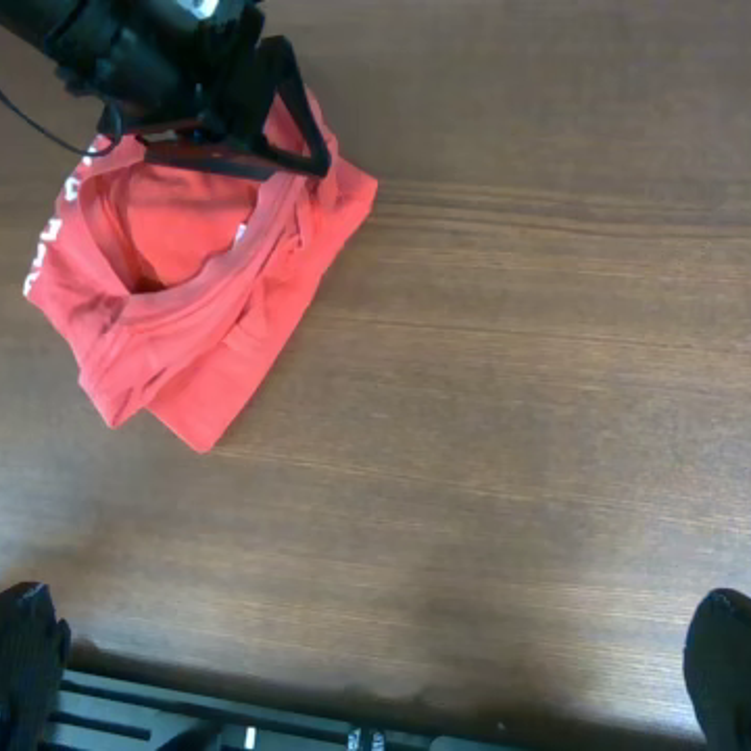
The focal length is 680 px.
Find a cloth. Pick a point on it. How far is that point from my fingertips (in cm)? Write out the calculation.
Where the fingertips would meet: at (370, 622), depth ≈ 9.5 cm
Cloth: at (184, 257), depth ≈ 44.6 cm
Forward = object depth − fingertip depth = 44.6 − 9.5 = 35.1 cm
Right of the fingertips ≈ -12.3 cm
Down from the fingertips ≈ -11.1 cm
Total distance = √(forward² + right² + down²) = √(35.1² + (-12.3)² + (-11.1)²) = 38.8 cm
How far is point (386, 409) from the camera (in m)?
0.457
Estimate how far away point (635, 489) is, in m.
0.418
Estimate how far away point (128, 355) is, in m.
0.428
